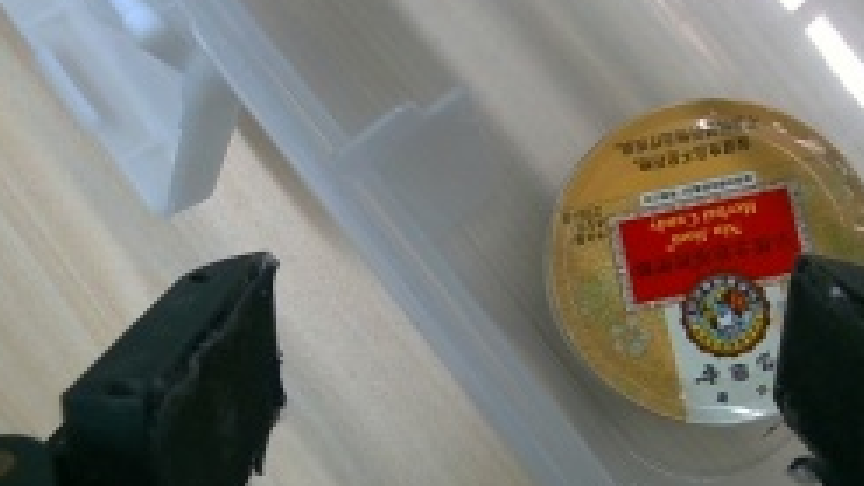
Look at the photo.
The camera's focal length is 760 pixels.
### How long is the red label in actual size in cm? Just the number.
3.6

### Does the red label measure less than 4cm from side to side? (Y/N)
Y.

